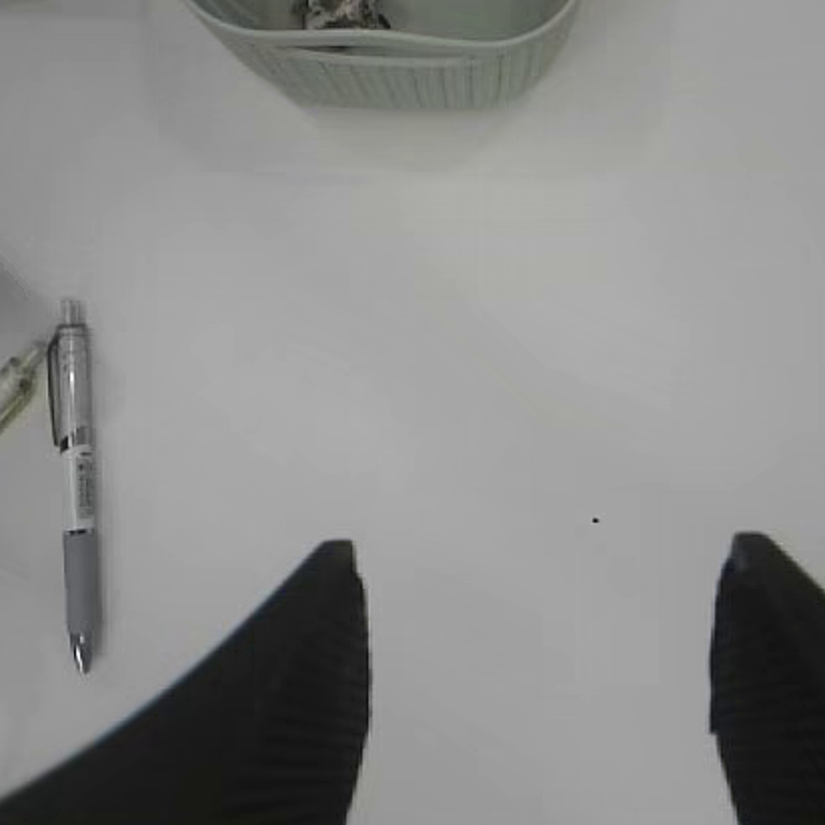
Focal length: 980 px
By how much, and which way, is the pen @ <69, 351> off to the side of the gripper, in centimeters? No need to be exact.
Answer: Just about 19 centimeters left.
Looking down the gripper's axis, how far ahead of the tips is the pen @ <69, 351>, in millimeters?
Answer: 276 millimeters more.
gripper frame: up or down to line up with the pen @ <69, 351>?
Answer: It's down.
